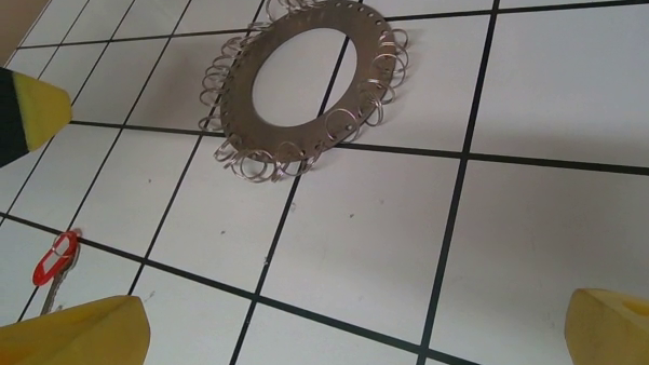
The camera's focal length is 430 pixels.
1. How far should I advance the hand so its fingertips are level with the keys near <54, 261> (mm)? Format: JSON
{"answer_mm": 188}
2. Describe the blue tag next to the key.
The tag is red, not blue.
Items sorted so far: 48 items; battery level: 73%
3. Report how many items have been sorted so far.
So far, 48 items have been sorted.
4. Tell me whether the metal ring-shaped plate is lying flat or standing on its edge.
The metal ring-shaped plate is lying flat on the tiled surface.
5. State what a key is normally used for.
A key is normally used to lock and unlock things such as doors.
